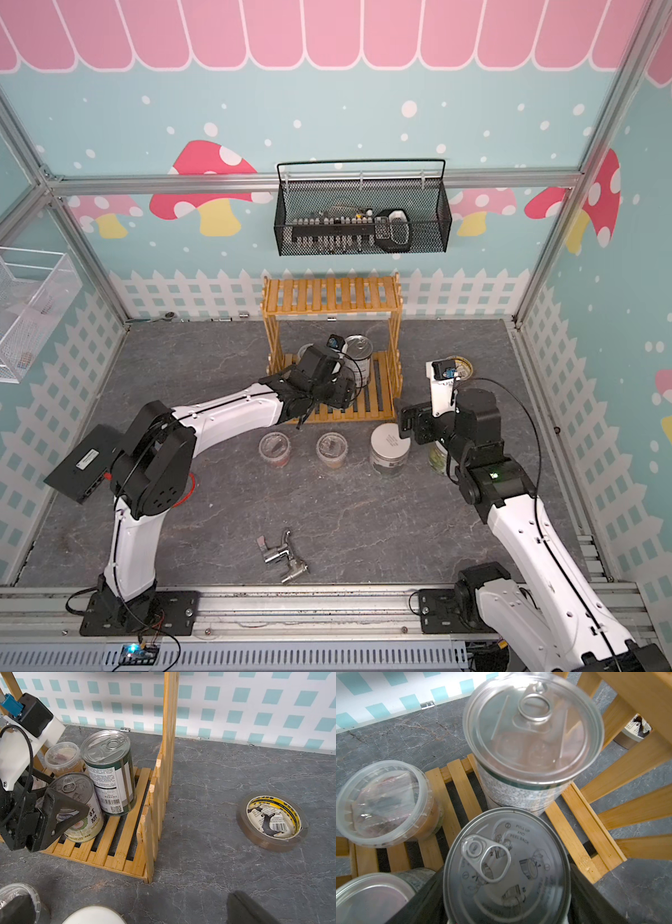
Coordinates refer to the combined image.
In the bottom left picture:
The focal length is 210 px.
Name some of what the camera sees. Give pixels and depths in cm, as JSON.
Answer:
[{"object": "tabletop", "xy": [253, 768], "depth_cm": 48.7}]

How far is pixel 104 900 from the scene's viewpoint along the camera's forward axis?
304mm

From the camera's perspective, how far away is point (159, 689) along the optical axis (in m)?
0.511

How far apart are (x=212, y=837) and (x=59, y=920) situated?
0.274 metres

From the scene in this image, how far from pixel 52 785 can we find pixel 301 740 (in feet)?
1.860

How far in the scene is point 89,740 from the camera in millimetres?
309

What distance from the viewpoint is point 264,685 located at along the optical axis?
1.574 feet

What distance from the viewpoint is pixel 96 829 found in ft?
1.114

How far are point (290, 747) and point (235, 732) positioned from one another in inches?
5.27

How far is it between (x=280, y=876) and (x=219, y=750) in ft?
0.911

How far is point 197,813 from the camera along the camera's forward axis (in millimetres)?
409

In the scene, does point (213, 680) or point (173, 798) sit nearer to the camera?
point (173, 798)

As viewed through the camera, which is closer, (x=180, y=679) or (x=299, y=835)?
(x=299, y=835)

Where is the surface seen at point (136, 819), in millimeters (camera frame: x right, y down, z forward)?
(-60, 37, 372)

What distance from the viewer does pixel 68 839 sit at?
0.335 meters

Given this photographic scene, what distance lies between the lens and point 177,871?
0.341 meters

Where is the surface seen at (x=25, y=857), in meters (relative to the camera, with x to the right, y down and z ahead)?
(-0.255, 0.100, 0.329)

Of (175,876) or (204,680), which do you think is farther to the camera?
(204,680)
